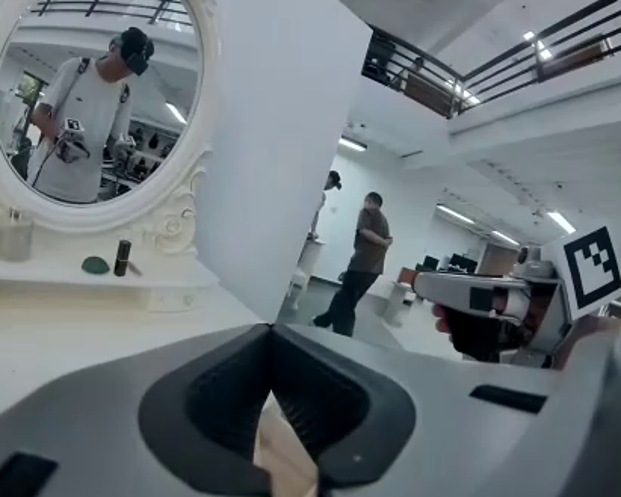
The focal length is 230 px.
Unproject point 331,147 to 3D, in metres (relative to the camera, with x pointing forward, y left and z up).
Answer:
(0.899, -0.097, 0.421)

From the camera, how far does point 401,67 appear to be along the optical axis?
2.482 metres

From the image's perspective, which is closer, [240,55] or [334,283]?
[240,55]

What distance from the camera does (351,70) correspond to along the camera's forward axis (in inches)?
32.78

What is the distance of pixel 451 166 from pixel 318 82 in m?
3.299

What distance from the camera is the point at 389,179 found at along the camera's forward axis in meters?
3.854

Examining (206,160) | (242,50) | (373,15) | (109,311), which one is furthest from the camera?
(373,15)

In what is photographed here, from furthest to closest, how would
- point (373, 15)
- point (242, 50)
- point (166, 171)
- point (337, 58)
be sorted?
point (373, 15)
point (337, 58)
point (242, 50)
point (166, 171)

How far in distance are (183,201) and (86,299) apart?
331 mm

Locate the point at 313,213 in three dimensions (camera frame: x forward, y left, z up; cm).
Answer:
(94.4, -1.4, 14.4)

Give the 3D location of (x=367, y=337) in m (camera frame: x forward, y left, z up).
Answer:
(2.827, -0.723, -1.116)

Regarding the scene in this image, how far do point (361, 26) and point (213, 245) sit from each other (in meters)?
1.230

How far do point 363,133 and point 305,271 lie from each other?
7.675 feet

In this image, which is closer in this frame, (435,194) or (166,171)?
(166,171)

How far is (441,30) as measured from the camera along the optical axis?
280.5 cm

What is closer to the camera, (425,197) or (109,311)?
(109,311)

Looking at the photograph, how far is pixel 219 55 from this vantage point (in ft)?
1.394

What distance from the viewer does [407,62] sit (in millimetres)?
2541

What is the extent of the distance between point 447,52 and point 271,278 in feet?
17.185

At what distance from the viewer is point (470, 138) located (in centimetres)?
229.2

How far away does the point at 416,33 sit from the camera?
3130mm

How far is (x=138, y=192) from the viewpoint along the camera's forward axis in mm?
419

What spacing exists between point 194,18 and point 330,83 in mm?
629
